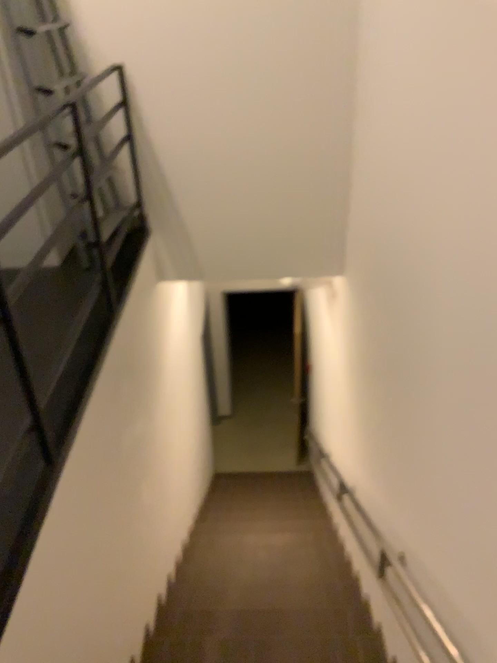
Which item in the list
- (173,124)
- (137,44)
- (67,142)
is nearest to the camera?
(67,142)

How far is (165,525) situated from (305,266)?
6.08ft

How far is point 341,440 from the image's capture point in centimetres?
366

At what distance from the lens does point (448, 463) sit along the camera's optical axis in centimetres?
158

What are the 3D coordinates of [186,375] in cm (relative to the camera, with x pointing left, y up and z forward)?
(53, -45, 490)

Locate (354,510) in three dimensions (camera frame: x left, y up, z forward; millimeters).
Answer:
(-599, -1038, 3135)

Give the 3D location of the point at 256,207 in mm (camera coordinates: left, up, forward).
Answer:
(-53, 698, 3342)

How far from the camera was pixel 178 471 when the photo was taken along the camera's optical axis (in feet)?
13.7

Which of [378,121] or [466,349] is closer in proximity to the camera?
[466,349]

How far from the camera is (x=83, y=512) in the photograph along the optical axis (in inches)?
78.7

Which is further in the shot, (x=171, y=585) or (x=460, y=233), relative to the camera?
(x=171, y=585)

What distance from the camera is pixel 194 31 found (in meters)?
2.85

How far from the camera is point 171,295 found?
4297 millimetres

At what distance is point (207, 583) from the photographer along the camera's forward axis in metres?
3.46

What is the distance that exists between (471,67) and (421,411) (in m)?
1.02

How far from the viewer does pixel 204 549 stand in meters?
4.07

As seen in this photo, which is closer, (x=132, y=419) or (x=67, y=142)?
(x=67, y=142)

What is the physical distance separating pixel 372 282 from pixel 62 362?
1365mm

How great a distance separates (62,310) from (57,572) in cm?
117

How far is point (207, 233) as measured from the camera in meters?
3.43

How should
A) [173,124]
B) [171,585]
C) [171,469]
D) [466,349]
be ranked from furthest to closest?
1. [171,469]
2. [171,585]
3. [173,124]
4. [466,349]

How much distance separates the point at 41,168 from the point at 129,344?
3.10 ft

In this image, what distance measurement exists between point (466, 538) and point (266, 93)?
241 cm
